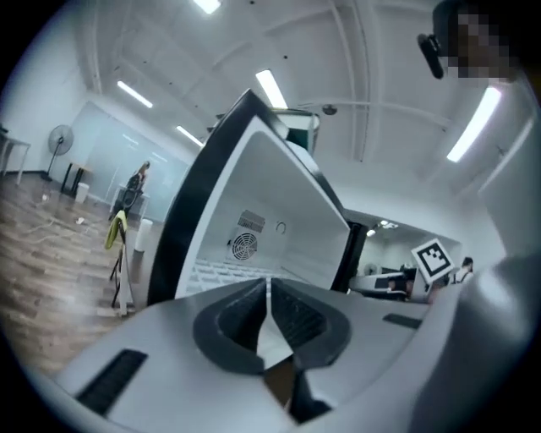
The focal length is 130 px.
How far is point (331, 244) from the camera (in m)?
0.355
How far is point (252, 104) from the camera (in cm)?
9.8
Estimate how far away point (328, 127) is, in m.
2.127
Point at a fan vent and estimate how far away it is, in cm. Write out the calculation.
Location: (245, 245)
Endpoints: (244, 233), (244, 260)
Size in the image = 260 - 233 = 27 px
True size ≈ 7.8 cm
Depth = focal length · true size / size in the image = 130 · 7.8 / 27 = 37.6 cm
